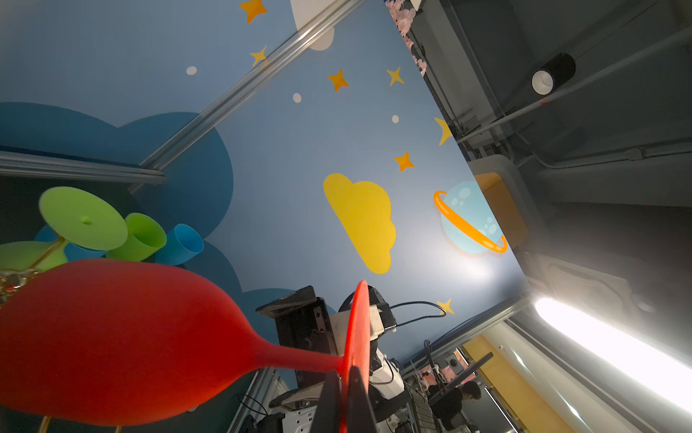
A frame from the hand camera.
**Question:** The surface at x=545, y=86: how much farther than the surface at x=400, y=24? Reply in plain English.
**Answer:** About 80.1 centimetres.

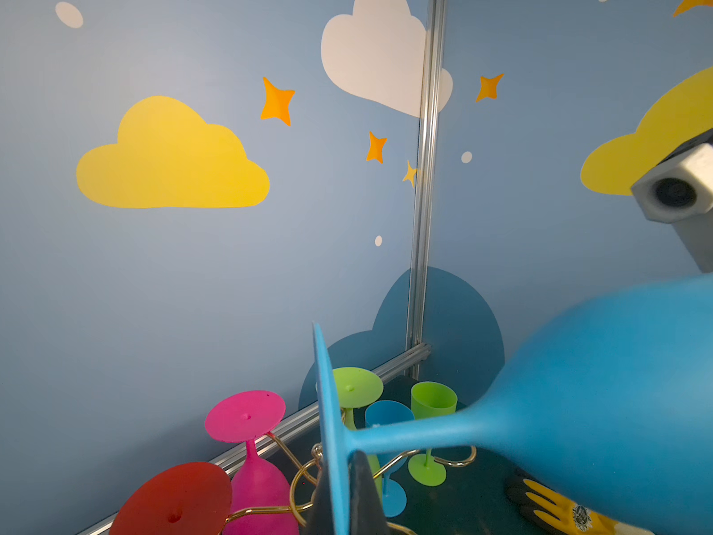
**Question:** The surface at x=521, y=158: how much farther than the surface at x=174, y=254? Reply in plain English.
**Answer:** About 25.6 centimetres.

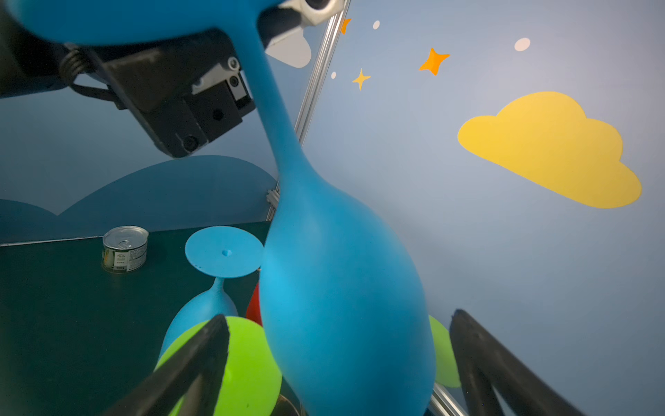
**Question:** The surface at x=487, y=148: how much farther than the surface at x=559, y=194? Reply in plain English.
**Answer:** About 6.9 centimetres.

